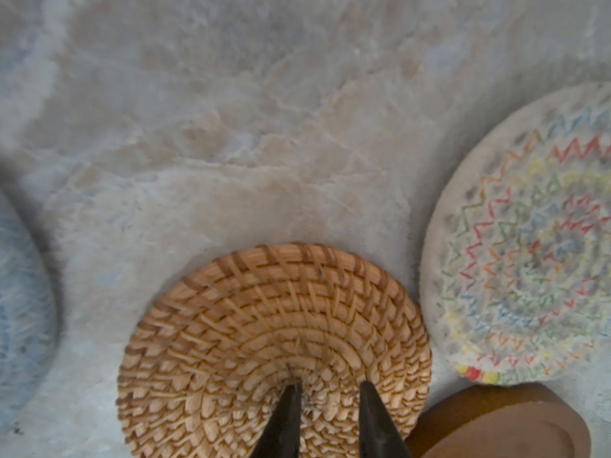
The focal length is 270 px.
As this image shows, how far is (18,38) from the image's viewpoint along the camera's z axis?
0.066 meters

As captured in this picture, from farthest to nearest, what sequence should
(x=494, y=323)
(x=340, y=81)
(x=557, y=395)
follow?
1. (x=557, y=395)
2. (x=494, y=323)
3. (x=340, y=81)

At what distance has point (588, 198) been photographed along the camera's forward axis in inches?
3.34

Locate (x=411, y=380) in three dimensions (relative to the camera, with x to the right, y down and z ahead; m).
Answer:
(0.043, 0.057, 0.106)

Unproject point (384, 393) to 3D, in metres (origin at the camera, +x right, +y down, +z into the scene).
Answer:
(0.032, 0.062, 0.106)

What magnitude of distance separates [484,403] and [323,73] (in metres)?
0.128

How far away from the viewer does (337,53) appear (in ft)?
0.240

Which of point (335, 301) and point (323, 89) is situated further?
point (335, 301)

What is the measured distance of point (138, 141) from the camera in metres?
0.072

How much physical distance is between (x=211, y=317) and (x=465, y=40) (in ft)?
0.364

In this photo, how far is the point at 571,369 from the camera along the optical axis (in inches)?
4.14

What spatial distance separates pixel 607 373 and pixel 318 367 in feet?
0.475

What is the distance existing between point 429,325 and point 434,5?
0.090m

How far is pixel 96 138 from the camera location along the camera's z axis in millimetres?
71

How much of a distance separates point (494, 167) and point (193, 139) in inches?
3.40

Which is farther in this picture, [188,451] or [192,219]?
[188,451]

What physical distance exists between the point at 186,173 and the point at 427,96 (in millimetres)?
70

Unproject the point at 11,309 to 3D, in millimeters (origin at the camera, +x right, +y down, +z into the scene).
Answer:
(-74, 19, 75)

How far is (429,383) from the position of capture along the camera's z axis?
0.346 ft

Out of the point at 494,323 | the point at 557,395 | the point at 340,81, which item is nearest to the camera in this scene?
the point at 340,81

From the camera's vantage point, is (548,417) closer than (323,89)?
No

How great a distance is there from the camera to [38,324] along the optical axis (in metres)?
0.077

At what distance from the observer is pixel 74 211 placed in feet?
0.245
